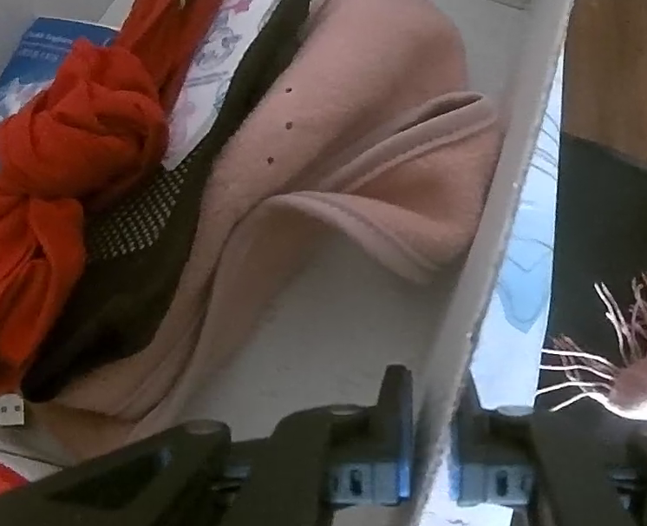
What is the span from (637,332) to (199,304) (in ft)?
1.59

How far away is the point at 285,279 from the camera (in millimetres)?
231

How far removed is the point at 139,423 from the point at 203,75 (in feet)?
0.40

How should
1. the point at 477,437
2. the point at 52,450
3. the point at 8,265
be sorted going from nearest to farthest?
1. the point at 477,437
2. the point at 8,265
3. the point at 52,450

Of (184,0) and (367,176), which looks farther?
(184,0)

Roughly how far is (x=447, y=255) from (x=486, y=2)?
169mm

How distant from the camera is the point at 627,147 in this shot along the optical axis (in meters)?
1.11

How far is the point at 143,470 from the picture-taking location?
7.9 cm

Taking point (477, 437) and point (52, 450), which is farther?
point (52, 450)

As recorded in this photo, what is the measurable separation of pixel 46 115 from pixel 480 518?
0.20 metres

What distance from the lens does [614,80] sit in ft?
3.88

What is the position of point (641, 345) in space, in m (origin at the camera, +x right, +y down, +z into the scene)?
(0.290, 0.080, 0.542)

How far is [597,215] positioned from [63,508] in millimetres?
620

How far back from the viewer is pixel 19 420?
214 mm

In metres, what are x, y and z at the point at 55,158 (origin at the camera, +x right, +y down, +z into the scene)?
(-0.083, -0.031, 0.185)

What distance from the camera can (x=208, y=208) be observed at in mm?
189

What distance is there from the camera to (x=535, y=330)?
0.796 feet

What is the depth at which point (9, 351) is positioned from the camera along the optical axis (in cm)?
17.4

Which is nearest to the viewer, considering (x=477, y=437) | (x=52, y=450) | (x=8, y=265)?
(x=477, y=437)

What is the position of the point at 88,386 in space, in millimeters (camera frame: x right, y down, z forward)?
(-74, 38, 191)

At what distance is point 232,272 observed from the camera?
193 mm
